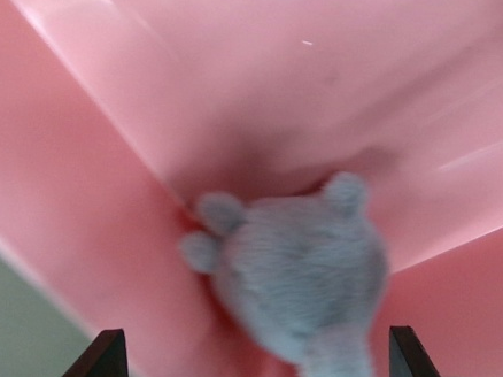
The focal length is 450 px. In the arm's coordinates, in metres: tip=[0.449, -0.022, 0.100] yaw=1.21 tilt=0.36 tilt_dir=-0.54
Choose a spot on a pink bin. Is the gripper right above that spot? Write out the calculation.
Pink bin: pixel (401, 68)
Spot straight below the gripper: (270, 246)
Gap right in the image ≈ 0.062 m
Gap up in the image ≈ 0.074 m
Image right, in the arm's axes = (cos(yaw), sin(yaw)) = (cos(1.21), sin(1.21)) = (0.353, 0.936)
Image up, in the arm's axes = (-sin(yaw), cos(yaw)) = (-0.936, 0.353)
Move = gap right * image right + gap up * image up = 0.062 * (0.353, 0.936) + 0.074 * (-0.936, 0.353) = (-0.047, 0.084) m
New position = tip + move = (0.449, -0.022) + (-0.047, 0.084) = (0.402, 0.062) m
Distance to move = sqrt((-0.047)^2 + 0.084^2) = 0.096 m
Lined up (within 0.02 m)? 0.096 >= 0.02, so no
